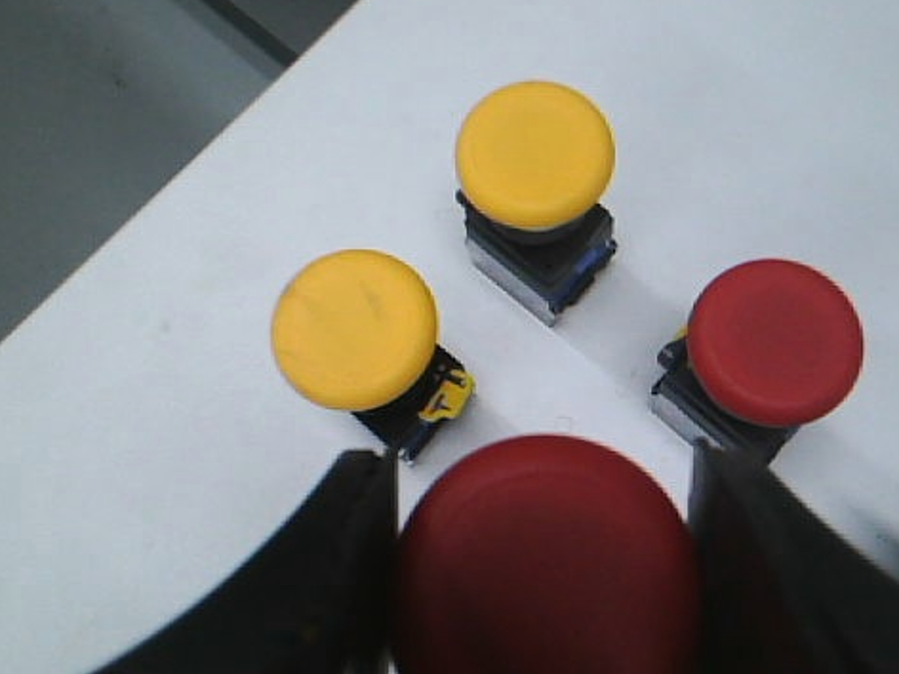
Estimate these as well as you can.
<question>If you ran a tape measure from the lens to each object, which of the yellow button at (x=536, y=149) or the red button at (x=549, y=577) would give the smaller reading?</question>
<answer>the red button</answer>
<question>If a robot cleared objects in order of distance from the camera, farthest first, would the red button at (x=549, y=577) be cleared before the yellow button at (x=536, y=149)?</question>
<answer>no</answer>
